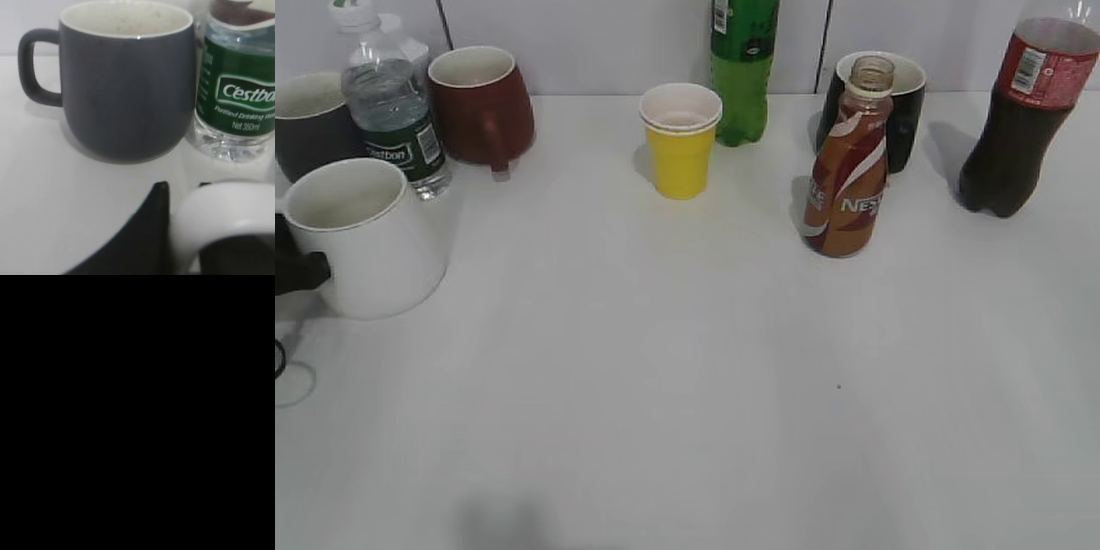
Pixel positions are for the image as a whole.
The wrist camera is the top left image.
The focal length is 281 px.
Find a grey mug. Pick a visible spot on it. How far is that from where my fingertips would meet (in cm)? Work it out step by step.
Where the fingertips would meet: at (181, 201), depth ≈ 12.0 cm
Grey mug: at (128, 79), depth ≈ 14.6 cm
Forward = object depth − fingertip depth = 14.6 − 12.0 = 2.6 cm
Right of the fingertips ≈ -2.7 cm
Down from the fingertips ≈ -5.6 cm
Distance = √(forward² + right² + down²) = √(2.6² + (-2.7)² + (-5.6)²) = 6.7 cm
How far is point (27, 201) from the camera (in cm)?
15.7
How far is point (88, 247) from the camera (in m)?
0.137
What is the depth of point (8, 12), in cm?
29.4
